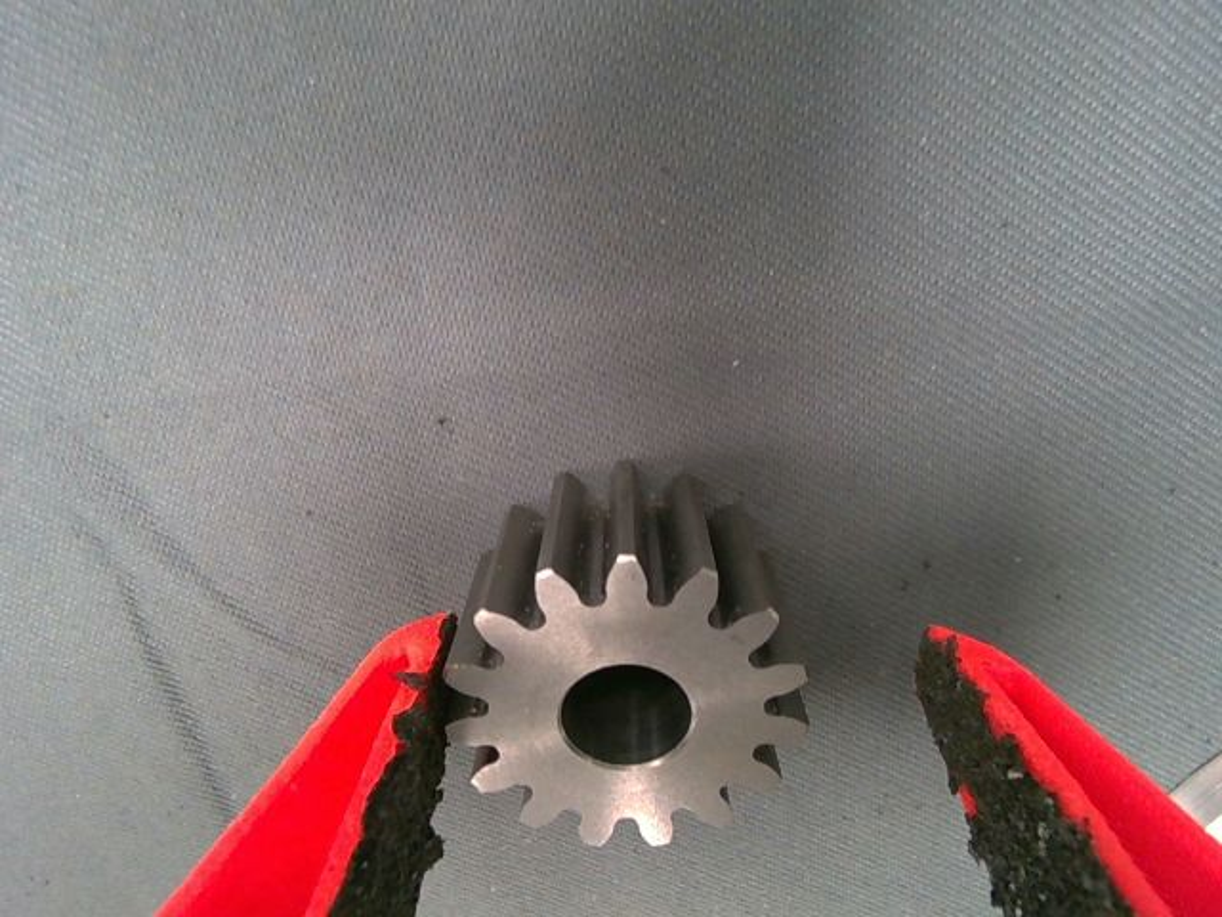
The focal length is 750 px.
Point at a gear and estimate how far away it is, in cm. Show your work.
Position in the image: (631, 696)
Edges: (552, 493), (672, 827)
Size in the image = sqrt((672 - 552)**2 + (827 - 493)**2) = 355 px
Real size ~ 4.3 cm
Distance = focal length * real size / size in the image = 750 * 4.3 / 355 = 9.1 cm
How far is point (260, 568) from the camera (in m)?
0.107
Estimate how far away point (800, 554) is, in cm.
10.8
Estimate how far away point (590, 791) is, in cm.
8.7
